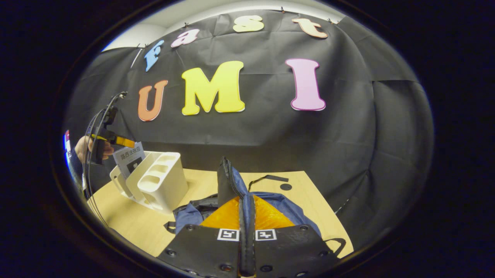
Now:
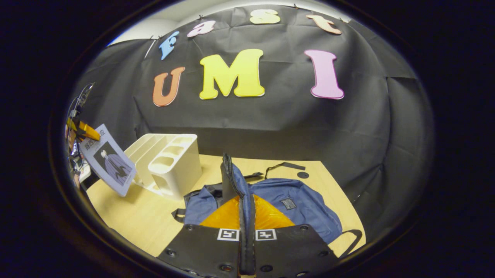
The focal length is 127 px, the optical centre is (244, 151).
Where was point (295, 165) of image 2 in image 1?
[278, 177]
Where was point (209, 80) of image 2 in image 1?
[190, 96]
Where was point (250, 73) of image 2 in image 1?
[230, 88]
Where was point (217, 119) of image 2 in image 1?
[199, 135]
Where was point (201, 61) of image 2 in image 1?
[182, 75]
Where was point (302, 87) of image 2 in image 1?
[282, 100]
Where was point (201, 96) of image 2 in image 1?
[183, 112]
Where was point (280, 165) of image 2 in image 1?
[263, 178]
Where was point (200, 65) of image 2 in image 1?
[182, 78]
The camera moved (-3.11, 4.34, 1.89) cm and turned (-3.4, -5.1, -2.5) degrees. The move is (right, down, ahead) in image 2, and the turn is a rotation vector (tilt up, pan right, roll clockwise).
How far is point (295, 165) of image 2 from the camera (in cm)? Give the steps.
In image 1: (278, 177)
Lens distortion: small
Without the rotation = (278, 177) rotated by (3.4, 5.1, 2.5) degrees = (289, 172)
Shift in y = 172 − 165 = 7 px, too small to triangulate
Estimated depth ≈ 59.8 cm
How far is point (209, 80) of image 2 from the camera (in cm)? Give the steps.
In image 1: (190, 96)
Lens distortion: too large to triangulate
Estimated depth ≈ 56.3 cm
